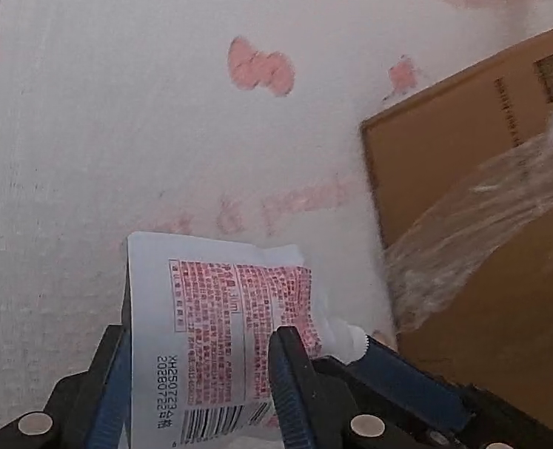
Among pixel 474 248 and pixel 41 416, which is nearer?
pixel 41 416

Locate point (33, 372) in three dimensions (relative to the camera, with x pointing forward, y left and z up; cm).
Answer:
(16.4, 10.0, -6.3)

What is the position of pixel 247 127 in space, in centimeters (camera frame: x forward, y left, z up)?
(27.7, 1.7, 6.0)

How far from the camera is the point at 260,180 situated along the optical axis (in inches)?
10.81

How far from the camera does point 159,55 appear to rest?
242 millimetres

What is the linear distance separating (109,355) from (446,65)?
505 millimetres

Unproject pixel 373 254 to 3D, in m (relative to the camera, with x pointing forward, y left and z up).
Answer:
(0.335, -0.073, -0.022)

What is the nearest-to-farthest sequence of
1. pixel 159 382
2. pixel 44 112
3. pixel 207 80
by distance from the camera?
pixel 159 382 → pixel 44 112 → pixel 207 80

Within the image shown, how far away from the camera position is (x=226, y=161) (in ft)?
0.854

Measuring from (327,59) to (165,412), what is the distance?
0.305 meters

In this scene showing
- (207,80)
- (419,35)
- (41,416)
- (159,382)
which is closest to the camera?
(41,416)

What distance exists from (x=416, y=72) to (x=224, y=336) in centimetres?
39.7

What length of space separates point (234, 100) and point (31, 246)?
153 millimetres

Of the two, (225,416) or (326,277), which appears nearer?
(225,416)

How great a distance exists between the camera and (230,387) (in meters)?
0.134

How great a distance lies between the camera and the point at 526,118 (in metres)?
0.249

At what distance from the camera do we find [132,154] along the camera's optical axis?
0.218 metres

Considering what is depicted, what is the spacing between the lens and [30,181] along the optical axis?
0.180 m

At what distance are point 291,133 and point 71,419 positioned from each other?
0.253m

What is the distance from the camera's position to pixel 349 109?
353 millimetres

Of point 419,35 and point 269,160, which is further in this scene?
point 419,35

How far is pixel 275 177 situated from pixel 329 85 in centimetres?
10.8

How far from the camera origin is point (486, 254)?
0.902ft
